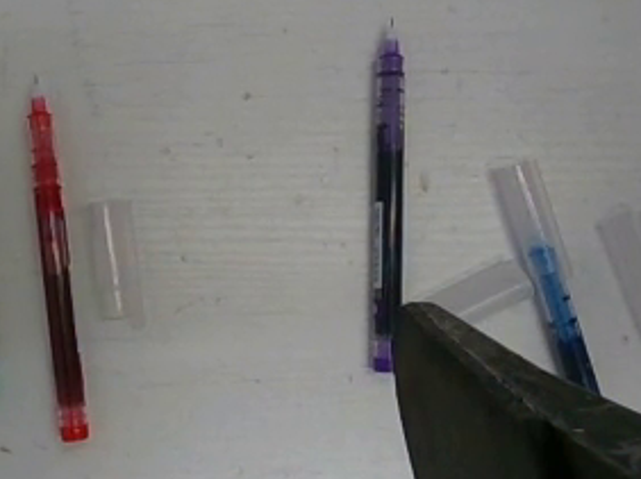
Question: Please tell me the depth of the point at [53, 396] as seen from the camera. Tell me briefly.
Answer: Roughly 29.0 centimeters.

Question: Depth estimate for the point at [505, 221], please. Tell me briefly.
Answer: It's about 32.7 centimeters away.

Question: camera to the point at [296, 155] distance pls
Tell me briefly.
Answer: 31.3 centimeters from the camera.

